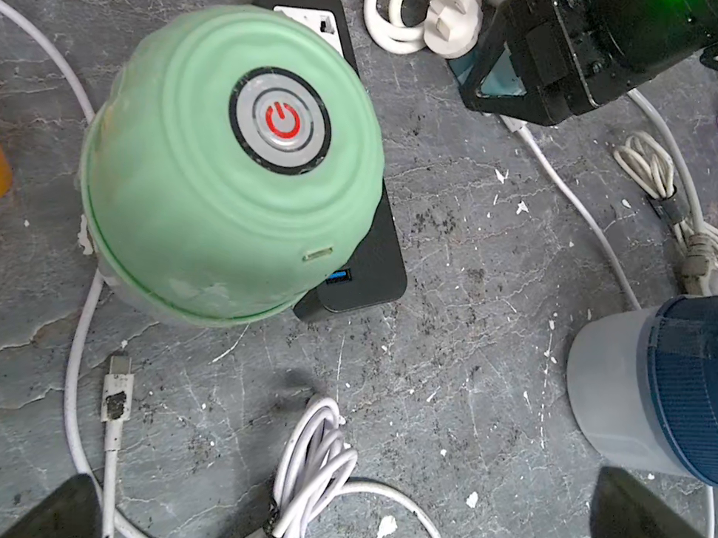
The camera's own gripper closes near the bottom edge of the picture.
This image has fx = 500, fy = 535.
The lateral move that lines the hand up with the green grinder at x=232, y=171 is 3 cm to the left.
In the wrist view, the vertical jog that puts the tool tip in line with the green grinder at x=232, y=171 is 4 cm up.
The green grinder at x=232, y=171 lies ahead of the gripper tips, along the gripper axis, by 5 cm.
